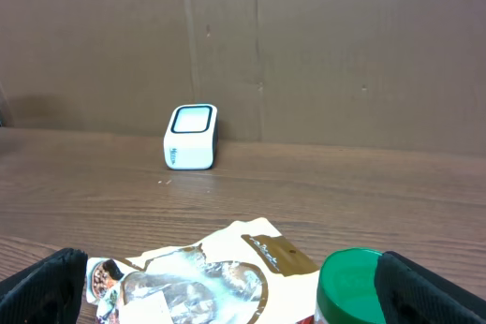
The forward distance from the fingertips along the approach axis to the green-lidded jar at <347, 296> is 7 cm.
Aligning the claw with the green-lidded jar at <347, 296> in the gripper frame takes 8 cm right and 10 cm down.
